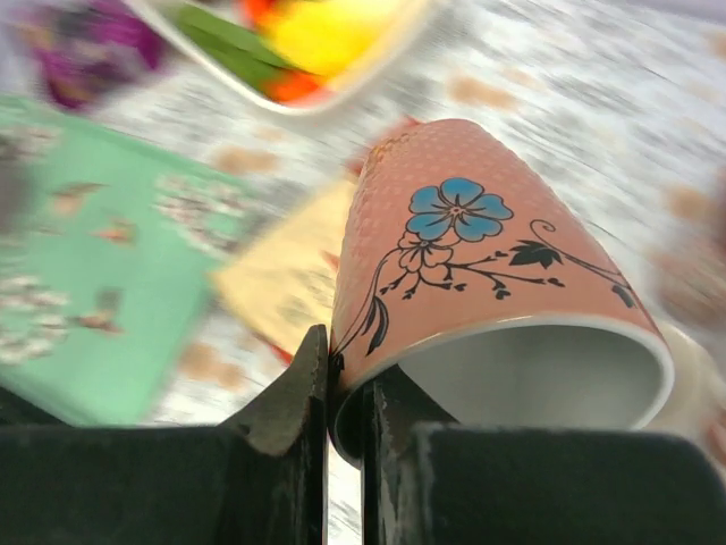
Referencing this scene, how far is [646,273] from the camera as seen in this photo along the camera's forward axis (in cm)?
48.4

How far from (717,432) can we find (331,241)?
39.0 cm

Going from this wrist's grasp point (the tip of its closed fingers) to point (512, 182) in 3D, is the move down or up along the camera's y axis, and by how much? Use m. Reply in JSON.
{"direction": "up", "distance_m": 0.045}

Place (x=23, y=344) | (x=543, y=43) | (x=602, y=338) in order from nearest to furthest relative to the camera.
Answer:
(x=602, y=338) < (x=23, y=344) < (x=543, y=43)

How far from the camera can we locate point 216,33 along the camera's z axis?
1.849 ft

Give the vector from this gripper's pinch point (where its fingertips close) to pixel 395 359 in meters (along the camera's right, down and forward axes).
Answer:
(0.012, -0.002, -0.048)

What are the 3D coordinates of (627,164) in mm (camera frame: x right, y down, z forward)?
(278, -114, 521)

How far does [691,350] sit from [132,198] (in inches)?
24.11

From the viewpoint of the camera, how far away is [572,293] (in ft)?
0.333

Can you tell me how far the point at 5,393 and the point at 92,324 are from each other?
0.409ft

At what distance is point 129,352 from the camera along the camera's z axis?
518 mm

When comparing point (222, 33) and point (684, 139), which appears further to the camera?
point (222, 33)

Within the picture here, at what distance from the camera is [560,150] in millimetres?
535

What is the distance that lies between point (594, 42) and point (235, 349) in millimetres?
533

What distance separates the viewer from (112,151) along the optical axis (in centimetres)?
60.3

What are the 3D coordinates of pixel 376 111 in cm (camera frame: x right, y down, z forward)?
(1.5, -18.8, 57.8)

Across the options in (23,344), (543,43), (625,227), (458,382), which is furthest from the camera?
(543,43)

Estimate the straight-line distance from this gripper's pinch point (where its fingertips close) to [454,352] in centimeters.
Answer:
3.9

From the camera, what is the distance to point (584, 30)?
0.579 metres

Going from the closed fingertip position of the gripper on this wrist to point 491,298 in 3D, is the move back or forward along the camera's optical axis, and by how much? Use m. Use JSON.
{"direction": "back", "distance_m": 0.048}

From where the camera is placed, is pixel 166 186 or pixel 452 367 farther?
pixel 166 186

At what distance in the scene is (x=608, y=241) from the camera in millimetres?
500

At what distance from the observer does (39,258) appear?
56.8 cm

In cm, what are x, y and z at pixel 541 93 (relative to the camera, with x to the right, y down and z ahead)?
(20.1, -20.2, 55.9)

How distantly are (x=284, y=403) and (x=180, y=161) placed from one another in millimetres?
563

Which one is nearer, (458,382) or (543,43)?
(458,382)

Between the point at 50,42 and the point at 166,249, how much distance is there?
0.977ft
